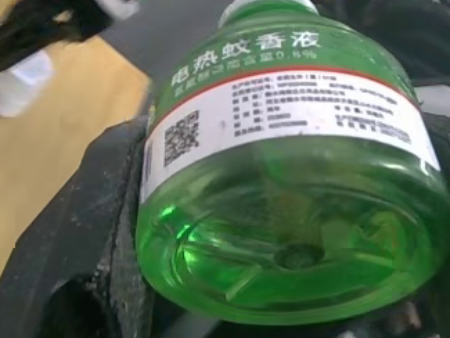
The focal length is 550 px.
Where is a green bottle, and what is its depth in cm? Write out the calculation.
Pixel: (297, 204)
Opposite edges: (144, 156), (435, 156)
Size in pixels = 435 - 144 = 291 px
Actual size ≈ 3.7 cm
Distance from the camera = focal length * actual size / size in pixels = 550 * 3.7 / 291 = 7.0 cm
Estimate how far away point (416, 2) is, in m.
0.29
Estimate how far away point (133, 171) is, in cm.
7.4
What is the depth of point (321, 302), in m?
0.08
